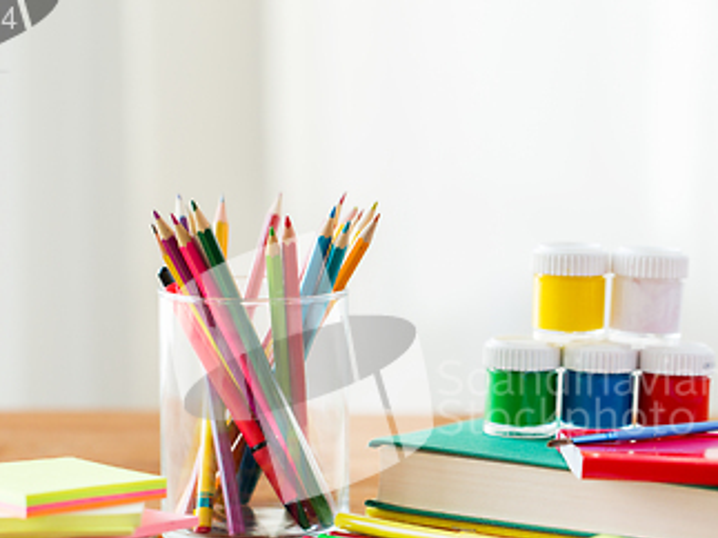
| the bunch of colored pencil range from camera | 81.5 centimeters |
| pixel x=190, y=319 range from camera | 82.6 centimeters |
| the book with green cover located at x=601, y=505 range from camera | 80.1 centimeters |
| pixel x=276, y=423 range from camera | 81.9 centimeters |
